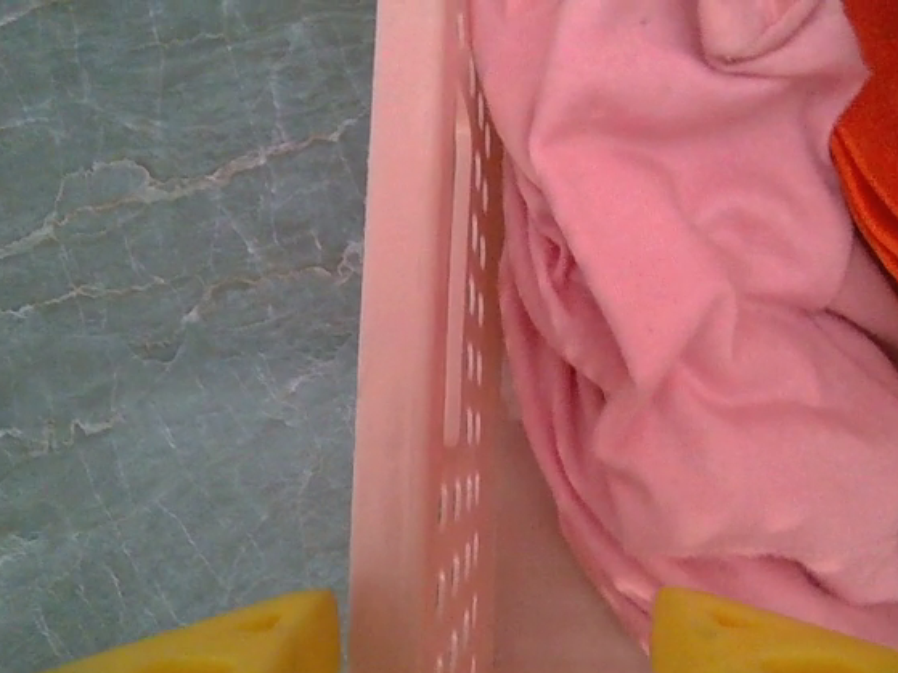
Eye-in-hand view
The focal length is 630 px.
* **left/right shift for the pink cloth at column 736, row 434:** 4.8 cm right
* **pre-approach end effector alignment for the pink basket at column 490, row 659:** 0.1 cm left / 7.0 cm down
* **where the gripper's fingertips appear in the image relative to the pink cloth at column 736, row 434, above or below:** below
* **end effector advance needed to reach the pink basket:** 5.1 cm
